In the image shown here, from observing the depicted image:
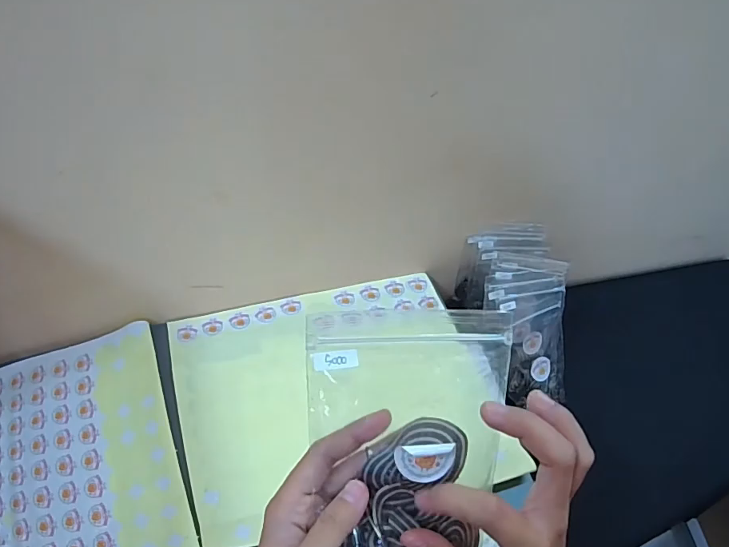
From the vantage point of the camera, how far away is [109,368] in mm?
486

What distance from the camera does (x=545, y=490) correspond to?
0.650 feet

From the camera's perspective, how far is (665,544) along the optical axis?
1157 mm

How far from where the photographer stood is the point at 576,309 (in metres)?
0.77

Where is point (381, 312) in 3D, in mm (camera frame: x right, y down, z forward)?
(21, 46, 583)

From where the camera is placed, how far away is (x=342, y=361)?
217mm

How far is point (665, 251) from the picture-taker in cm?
78.3

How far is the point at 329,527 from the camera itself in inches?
7.87

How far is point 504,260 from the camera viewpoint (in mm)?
584

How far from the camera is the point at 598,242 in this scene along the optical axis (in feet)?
2.35
